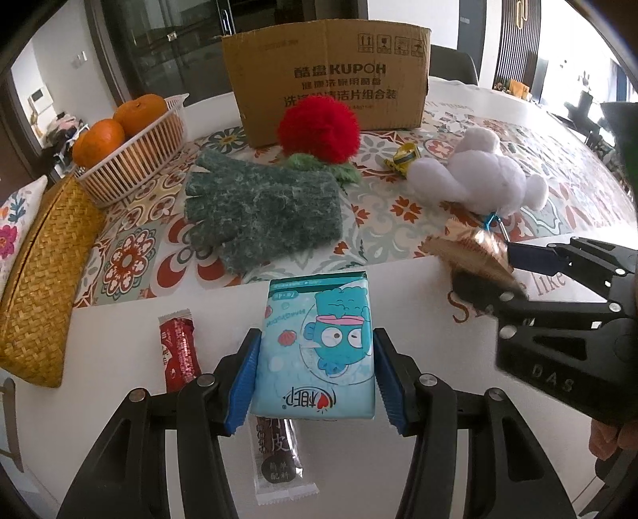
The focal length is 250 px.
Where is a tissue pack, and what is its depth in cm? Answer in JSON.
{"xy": [315, 365], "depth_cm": 9.5}
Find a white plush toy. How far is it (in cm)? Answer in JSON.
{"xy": [481, 179], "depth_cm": 15.4}
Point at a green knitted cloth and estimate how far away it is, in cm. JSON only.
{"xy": [262, 213], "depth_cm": 17.2}
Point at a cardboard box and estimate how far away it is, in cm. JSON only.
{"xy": [373, 65], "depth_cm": 19.3}
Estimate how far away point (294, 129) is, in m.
0.18
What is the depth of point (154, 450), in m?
0.05
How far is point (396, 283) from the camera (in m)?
0.16
